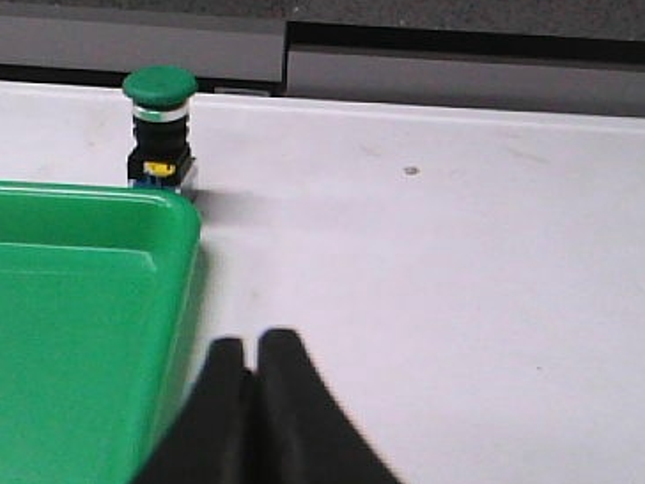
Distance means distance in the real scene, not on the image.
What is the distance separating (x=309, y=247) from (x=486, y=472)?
154 mm

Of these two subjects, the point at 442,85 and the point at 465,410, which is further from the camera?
the point at 442,85

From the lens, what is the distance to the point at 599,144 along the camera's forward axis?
1.865 ft

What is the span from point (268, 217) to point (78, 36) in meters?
0.222

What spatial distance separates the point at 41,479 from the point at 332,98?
36.3cm

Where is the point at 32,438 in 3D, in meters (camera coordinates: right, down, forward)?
(-0.111, 0.075, 0.334)

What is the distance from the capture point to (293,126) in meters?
0.565

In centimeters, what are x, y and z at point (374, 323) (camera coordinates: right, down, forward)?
(2.4, 3.7, 40.8)

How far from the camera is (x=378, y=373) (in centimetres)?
38.2

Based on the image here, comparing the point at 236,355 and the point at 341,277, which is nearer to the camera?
the point at 236,355

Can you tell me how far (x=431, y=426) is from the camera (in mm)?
359

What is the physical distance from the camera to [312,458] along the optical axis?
84mm

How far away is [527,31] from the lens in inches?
22.11

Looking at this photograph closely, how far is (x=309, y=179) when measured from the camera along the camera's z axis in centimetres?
51.1

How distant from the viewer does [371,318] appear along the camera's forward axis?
0.411 m

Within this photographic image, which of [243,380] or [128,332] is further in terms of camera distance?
[128,332]

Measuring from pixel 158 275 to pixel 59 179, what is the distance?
0.113 m

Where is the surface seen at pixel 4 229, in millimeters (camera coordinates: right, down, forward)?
(-161, -6, 432)

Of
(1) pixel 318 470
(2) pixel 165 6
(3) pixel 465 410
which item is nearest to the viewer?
(1) pixel 318 470

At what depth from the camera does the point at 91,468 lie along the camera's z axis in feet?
1.067

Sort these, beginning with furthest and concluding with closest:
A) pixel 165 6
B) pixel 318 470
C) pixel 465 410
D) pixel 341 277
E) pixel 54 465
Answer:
pixel 165 6 → pixel 341 277 → pixel 465 410 → pixel 54 465 → pixel 318 470

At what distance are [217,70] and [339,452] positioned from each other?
0.541 meters

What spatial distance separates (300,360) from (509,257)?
1.198 feet
